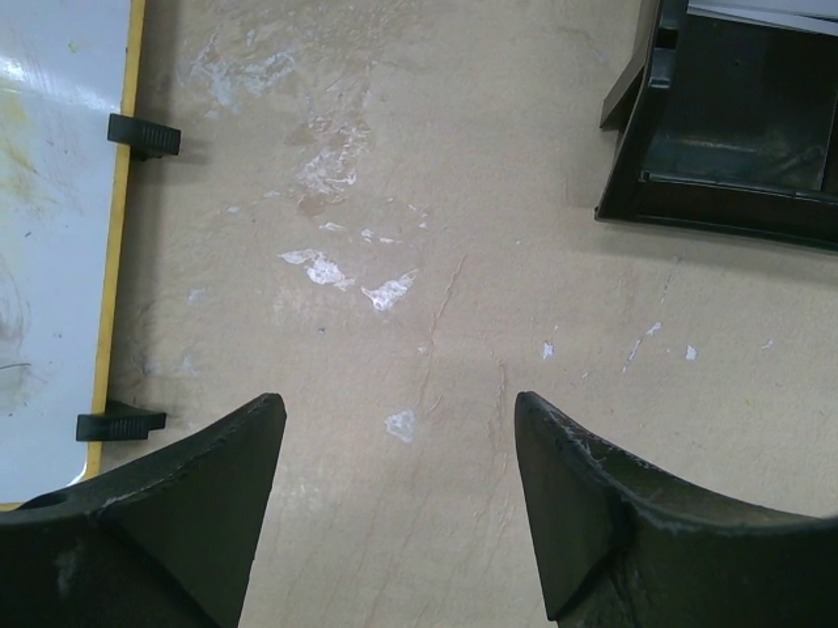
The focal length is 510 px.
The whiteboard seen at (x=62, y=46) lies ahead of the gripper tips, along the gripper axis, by 6.9 inches.
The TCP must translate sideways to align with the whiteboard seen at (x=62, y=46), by 6.4 inches to the left.
